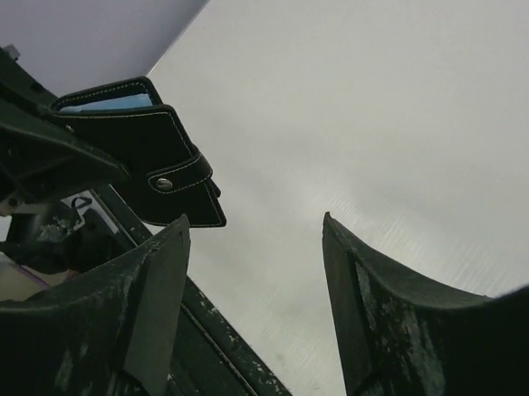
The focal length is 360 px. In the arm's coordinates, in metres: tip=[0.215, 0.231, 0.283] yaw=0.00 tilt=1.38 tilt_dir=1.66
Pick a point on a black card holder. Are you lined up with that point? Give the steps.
Black card holder: pixel (169, 185)
Where the gripper would land if lowered straight down: (374, 309)
Offset right in the picture ~ -0.079 m
Offset up in the picture ~ 0.053 m
Picture right, in the arm's axes = (cos(yaw), sin(yaw)) = (cos(0.00), sin(0.00)) = (1.000, 0.000)
Picture up, in the arm's axes = (-sin(yaw), cos(yaw)) = (0.000, 1.000)
Move = offset right * picture right + offset up * picture up = -0.079 * (1.000, 0.000) + 0.053 * (0.000, 1.000) = (-0.079, 0.053) m
New position = tip + move = (0.215, 0.231) + (-0.079, 0.053) = (0.136, 0.284) m
Distance to move = sqrt((-0.079)**2 + 0.053**2) = 0.095 m
Lined up (within 0.02 m)? 0.095 >= 0.02, so no
